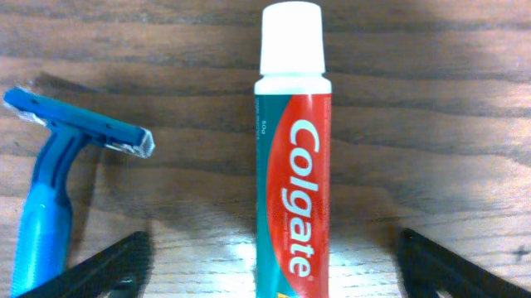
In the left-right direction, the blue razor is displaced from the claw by 0.054 m to the left.
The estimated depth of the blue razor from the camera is 0.078 m.
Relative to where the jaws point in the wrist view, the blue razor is 0.044 m up.
